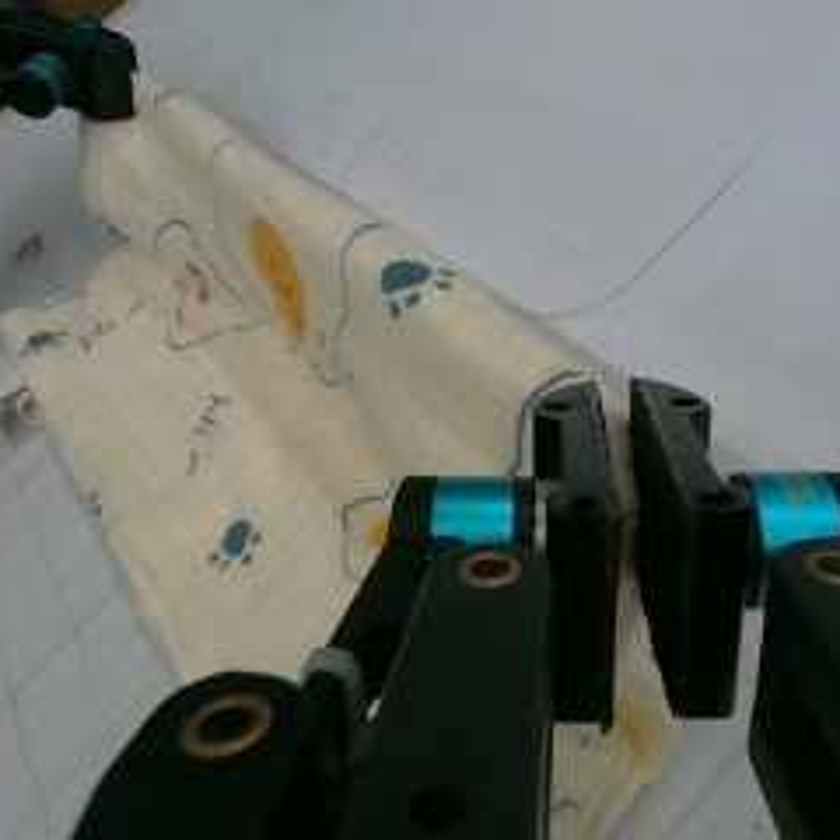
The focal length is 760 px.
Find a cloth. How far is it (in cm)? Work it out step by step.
Pixel: (274, 365)
Edge pixels: (126, 575), (364, 212)
Span in the image = √((364 − 126)² + (575 − 212)²) = 434 px
Real span ≈ 12.3 cm
Distance from the camera = focal length × real span ÷ span in the image = 760 × 12.3 ÷ 434 = 21.5 cm
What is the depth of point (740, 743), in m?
0.136
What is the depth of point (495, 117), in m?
0.263
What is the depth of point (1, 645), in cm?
22.8
